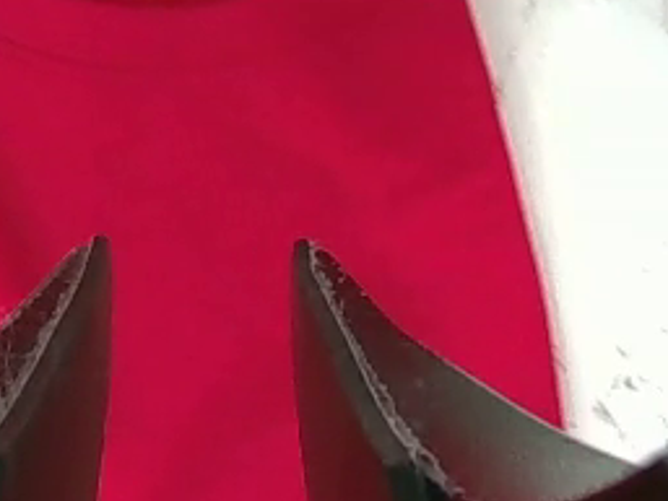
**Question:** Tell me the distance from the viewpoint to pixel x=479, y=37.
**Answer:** about 0.215 m

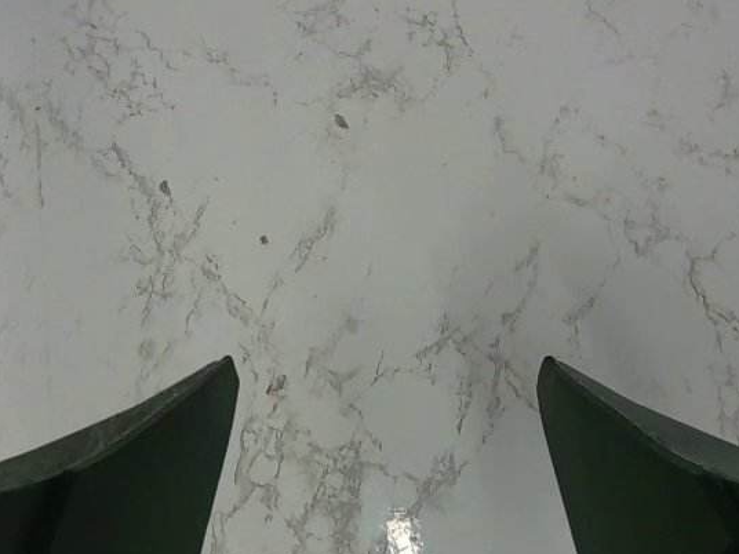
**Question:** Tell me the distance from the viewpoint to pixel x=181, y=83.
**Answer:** about 0.381 m

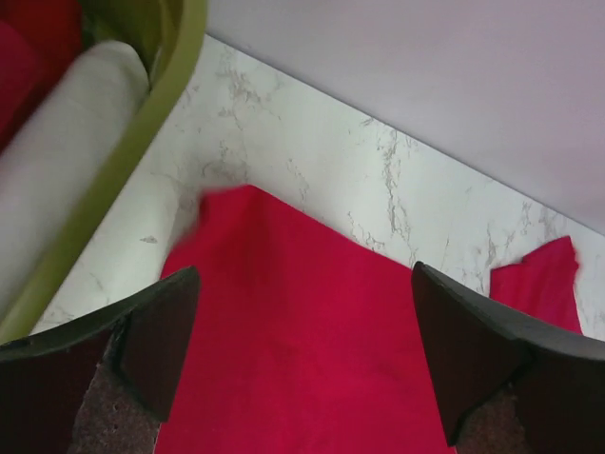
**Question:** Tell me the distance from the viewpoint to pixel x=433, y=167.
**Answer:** about 0.397 m

